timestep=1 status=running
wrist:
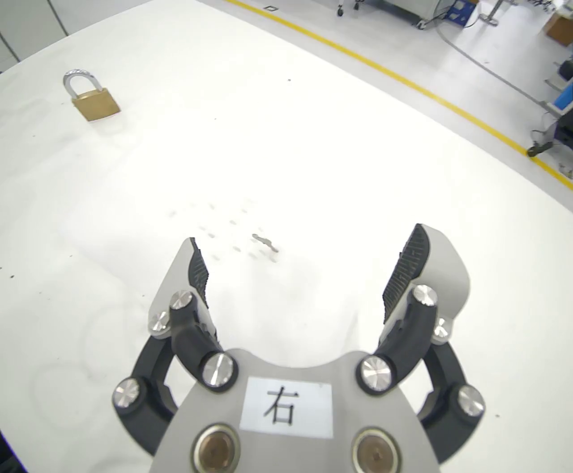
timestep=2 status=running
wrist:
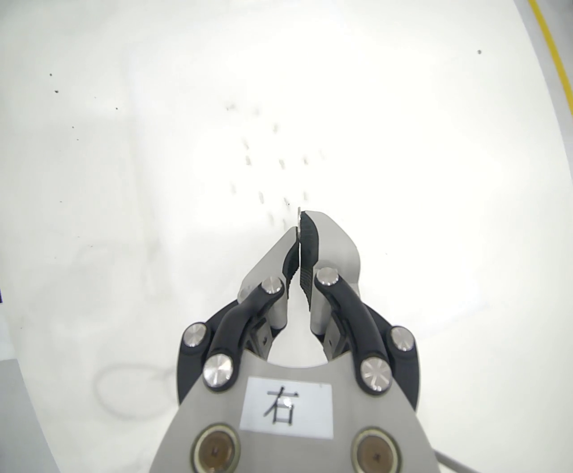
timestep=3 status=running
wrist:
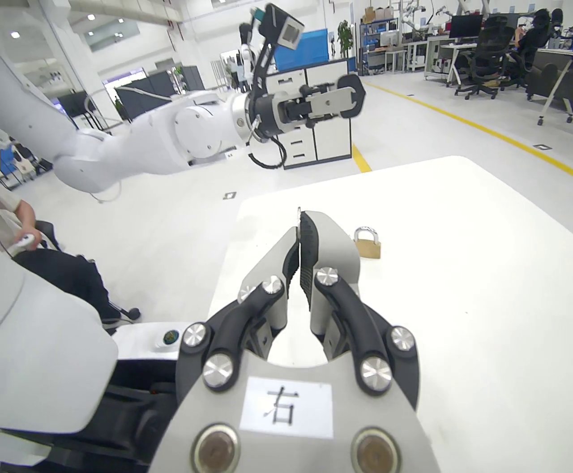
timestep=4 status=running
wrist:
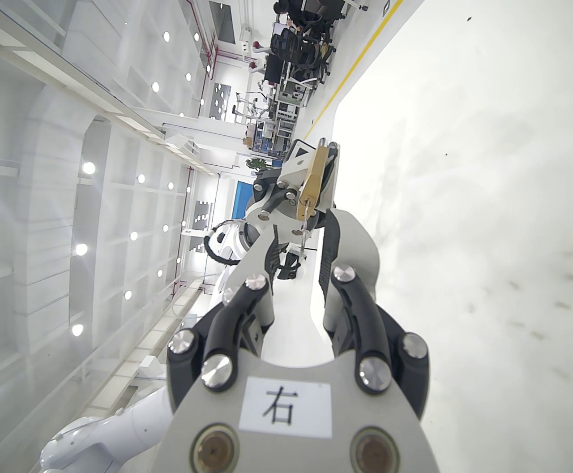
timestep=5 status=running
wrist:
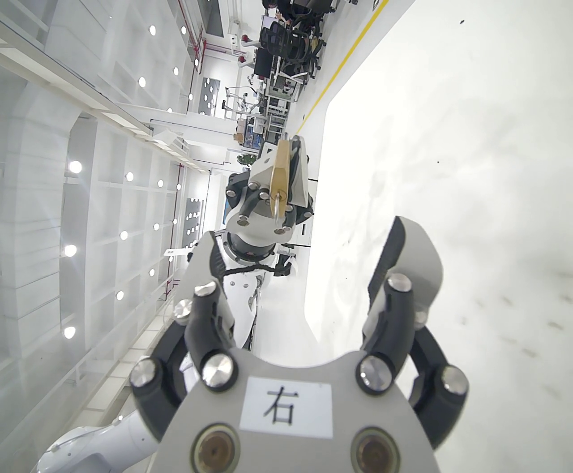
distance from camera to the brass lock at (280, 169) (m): 0.148
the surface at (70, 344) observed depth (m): 3.359
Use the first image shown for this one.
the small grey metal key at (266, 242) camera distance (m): 0.217
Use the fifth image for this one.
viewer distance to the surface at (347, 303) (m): 0.371
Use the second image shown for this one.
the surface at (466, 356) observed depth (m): 0.185
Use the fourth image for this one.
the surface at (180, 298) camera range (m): 6.064
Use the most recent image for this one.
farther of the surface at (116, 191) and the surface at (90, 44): surface at (116, 191)
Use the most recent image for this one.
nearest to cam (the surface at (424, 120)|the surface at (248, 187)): surface at (248, 187)
